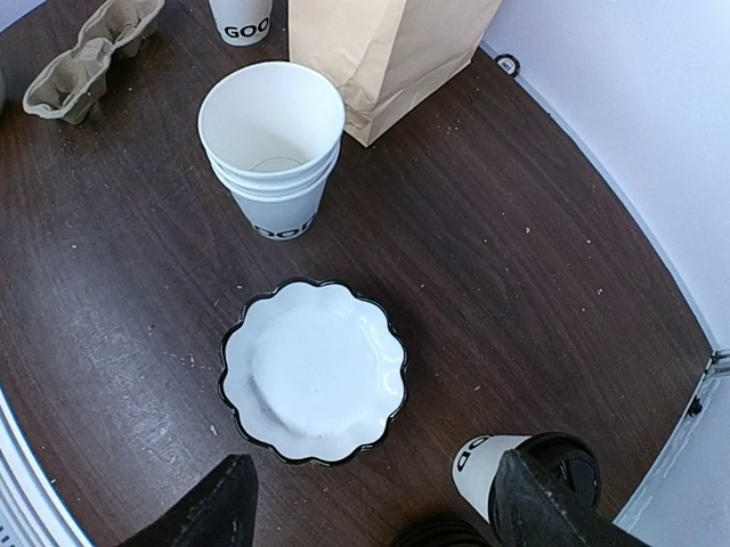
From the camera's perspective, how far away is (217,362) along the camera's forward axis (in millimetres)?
302

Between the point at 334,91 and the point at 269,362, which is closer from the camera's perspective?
the point at 334,91

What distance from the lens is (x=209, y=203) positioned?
33.7cm

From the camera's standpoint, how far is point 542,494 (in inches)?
2.72

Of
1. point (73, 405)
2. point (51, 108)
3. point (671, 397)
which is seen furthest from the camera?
point (671, 397)

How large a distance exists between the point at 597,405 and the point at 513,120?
343mm

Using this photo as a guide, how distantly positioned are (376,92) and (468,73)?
21.3cm

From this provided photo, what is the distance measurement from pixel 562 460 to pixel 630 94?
1.361ft

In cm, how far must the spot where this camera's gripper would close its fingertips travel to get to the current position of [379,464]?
23.6

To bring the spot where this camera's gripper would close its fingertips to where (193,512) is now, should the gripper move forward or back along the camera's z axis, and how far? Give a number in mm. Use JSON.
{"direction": "back", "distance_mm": 29}

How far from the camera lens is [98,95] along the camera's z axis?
0.338 metres

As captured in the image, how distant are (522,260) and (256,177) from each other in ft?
0.924

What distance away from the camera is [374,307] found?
0.959 ft

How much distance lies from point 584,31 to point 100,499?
711mm

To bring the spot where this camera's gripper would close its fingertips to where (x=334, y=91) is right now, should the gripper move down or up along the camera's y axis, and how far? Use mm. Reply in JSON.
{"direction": "up", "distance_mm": 165}

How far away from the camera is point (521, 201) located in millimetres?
394

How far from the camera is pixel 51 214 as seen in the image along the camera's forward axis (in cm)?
30.5

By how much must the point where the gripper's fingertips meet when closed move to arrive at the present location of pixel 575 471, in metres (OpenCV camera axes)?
(0.130, 0.074, 0.109)

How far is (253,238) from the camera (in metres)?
0.335

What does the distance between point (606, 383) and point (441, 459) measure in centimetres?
20.3

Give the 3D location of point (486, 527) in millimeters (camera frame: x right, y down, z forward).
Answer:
(108, 240, 297)

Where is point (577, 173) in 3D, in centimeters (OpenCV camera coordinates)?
(25.6, -12.0, 42.3)

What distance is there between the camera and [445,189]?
0.381 meters

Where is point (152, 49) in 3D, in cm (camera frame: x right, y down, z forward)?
(-27.3, -27.6, 37.5)

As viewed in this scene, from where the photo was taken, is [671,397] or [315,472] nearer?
[315,472]

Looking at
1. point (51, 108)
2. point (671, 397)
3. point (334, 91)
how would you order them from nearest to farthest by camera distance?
1. point (334, 91)
2. point (51, 108)
3. point (671, 397)

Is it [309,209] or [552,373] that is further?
[552,373]
